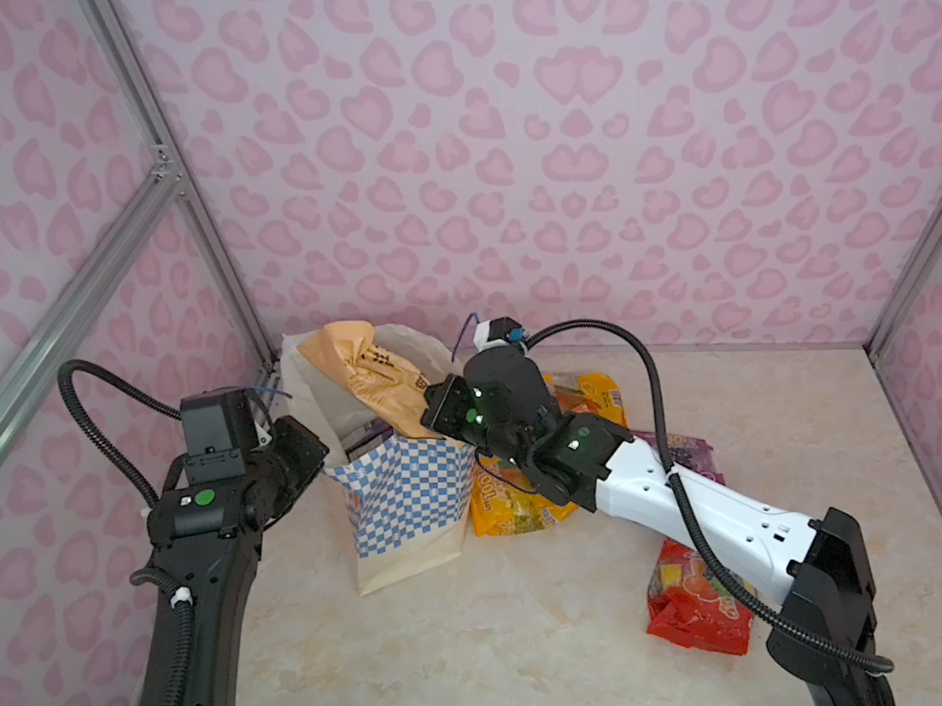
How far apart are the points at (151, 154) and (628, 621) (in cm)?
94.4
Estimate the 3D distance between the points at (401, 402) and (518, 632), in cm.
36.2
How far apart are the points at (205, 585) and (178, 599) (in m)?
0.023
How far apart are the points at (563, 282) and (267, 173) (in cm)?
50.8
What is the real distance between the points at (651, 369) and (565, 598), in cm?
40.7
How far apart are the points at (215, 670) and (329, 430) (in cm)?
42.8
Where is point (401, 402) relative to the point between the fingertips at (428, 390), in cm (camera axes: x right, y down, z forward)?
-3.5, 1.4, 1.4
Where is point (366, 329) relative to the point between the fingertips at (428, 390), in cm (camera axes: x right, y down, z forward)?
-6.8, -7.2, -2.5
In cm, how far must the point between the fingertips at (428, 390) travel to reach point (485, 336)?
11.3
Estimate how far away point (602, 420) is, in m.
0.604
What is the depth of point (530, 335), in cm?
70.4
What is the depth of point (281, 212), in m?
1.032
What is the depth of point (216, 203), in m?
1.012
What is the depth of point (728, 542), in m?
0.521
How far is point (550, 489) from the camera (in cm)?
58.7
